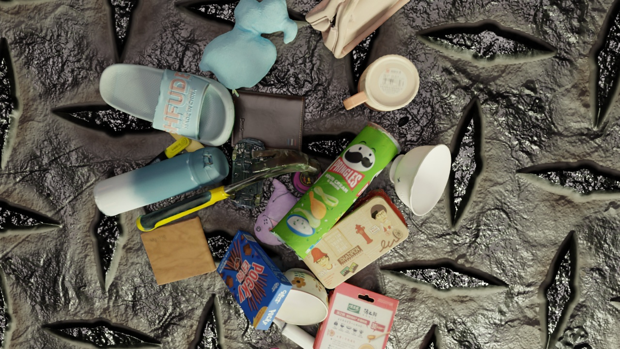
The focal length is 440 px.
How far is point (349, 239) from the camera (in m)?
0.702
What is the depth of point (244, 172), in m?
0.730
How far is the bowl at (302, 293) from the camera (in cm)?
75.0
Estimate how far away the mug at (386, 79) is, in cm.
68.5
